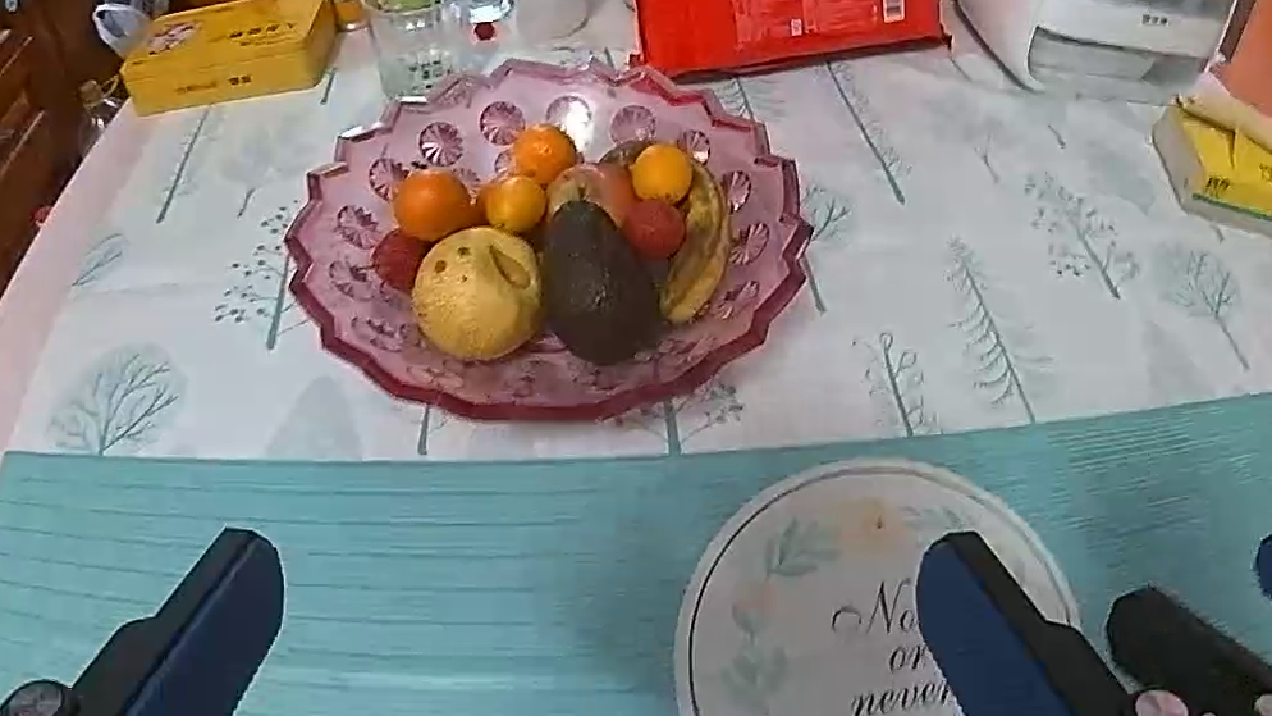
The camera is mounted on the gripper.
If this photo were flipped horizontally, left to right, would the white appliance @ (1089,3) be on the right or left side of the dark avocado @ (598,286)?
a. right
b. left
b
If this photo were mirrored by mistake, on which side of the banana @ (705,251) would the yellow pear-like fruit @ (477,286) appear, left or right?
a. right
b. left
a
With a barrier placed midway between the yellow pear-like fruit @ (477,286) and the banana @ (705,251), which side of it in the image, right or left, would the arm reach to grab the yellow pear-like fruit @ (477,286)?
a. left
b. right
a
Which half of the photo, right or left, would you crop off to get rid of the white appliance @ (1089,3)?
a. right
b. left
a
